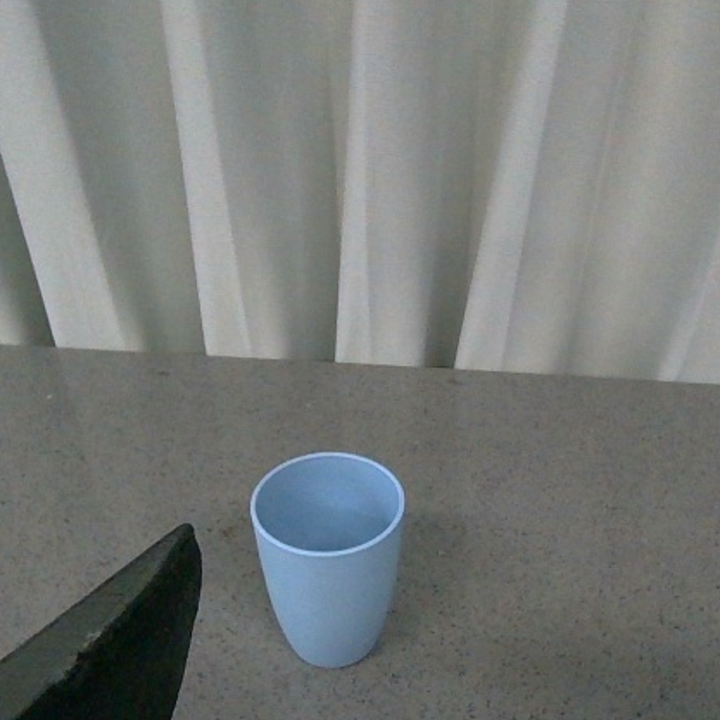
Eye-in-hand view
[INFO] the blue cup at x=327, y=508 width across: 6.8 centimeters
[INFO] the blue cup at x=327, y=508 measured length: 11.8 centimeters
